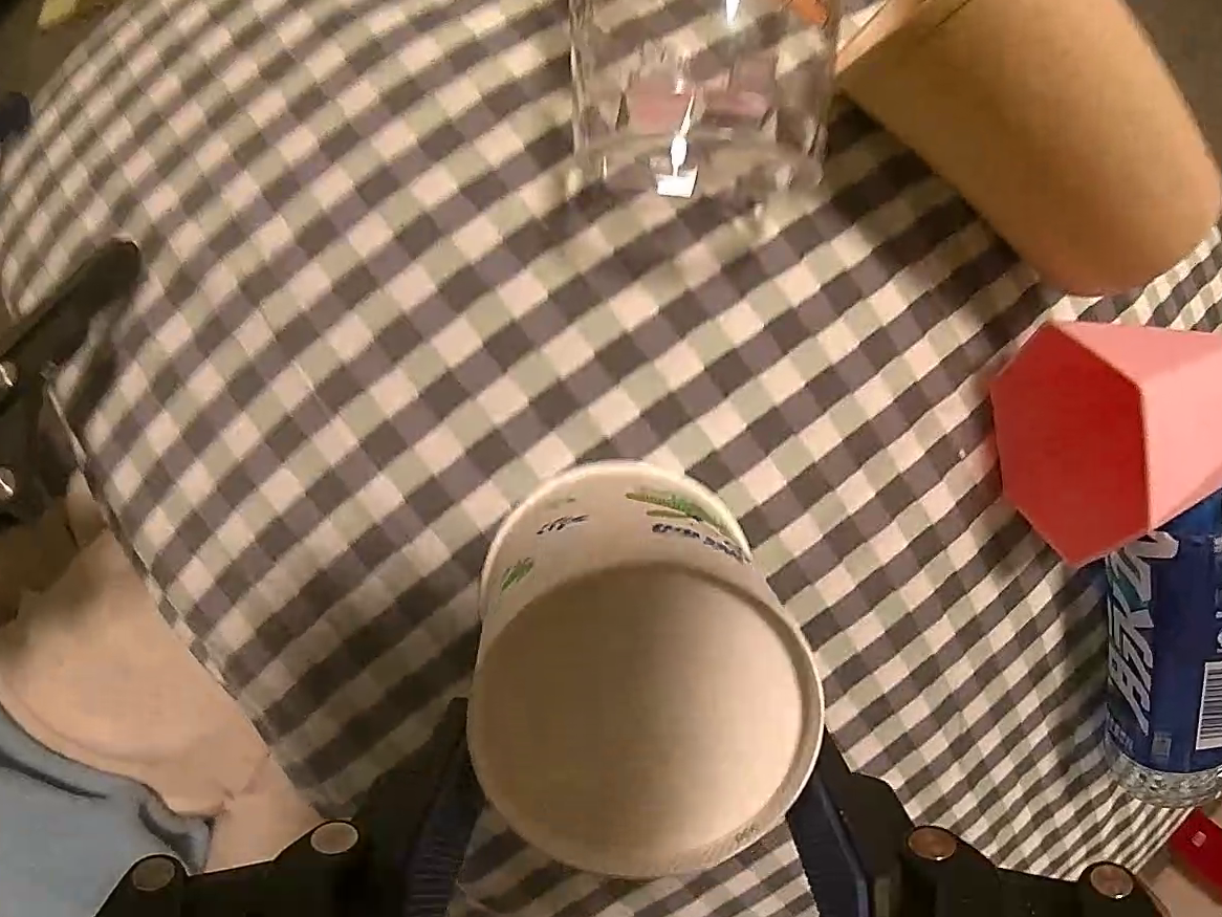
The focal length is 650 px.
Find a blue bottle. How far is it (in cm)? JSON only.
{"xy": [1178, 647], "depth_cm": 14.9}
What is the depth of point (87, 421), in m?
0.139
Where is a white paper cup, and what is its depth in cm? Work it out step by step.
Pixel: (648, 717)
Endpoints: (477, 656), (819, 686)
Apparent size = √((819 − 477)² + (686 − 656)²) = 343 px
Actual size ≈ 5.2 cm
Depth = focal length × actual size ÷ apparent size = 650 × 5.2 ÷ 343 = 9.9 cm
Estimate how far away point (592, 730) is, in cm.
9.5
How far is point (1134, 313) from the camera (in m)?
0.173
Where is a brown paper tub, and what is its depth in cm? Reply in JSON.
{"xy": [1009, 64], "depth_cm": 8.6}
